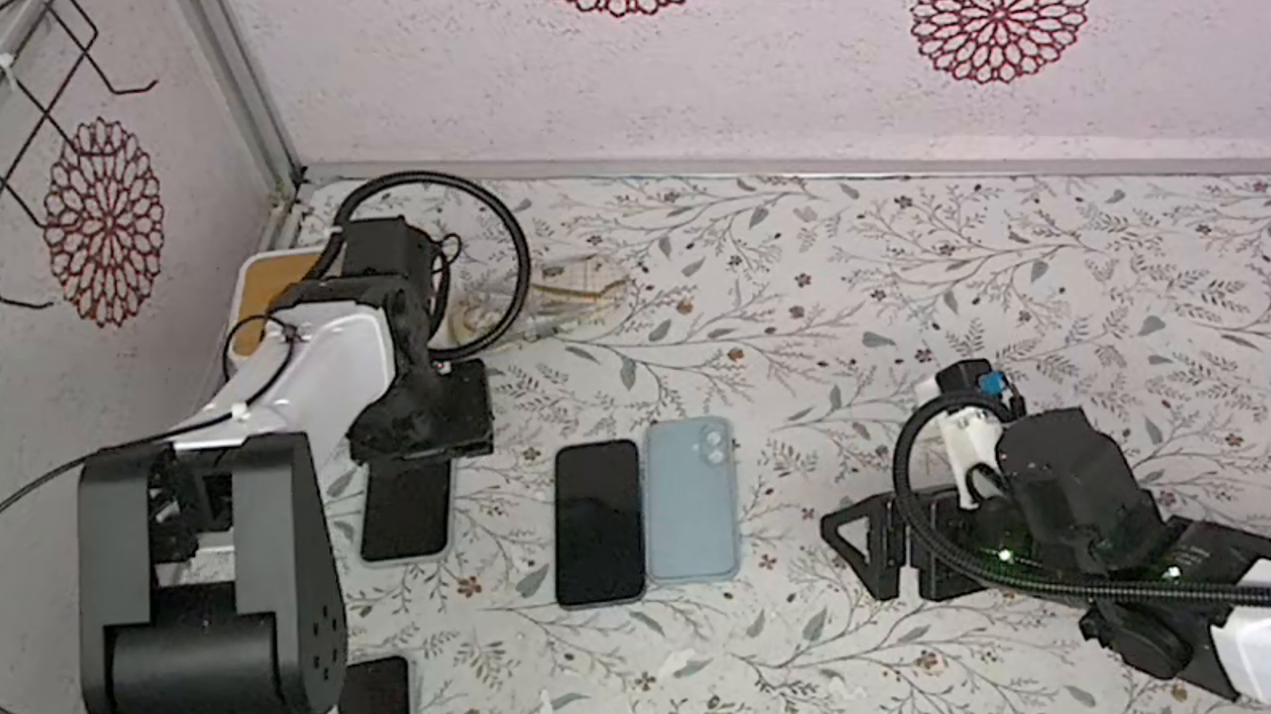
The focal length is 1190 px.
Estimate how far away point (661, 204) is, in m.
1.22
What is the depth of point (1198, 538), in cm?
64.7
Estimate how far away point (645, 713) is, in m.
0.89
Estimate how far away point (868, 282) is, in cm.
115.0
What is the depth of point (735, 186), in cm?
122.7
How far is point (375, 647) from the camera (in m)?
0.92
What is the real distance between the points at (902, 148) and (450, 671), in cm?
68.3
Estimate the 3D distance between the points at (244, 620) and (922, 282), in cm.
75.0
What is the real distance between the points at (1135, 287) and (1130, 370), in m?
0.10
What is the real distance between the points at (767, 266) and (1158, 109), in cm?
44.8
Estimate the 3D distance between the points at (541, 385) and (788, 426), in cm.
22.5
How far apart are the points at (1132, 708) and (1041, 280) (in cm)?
41.4
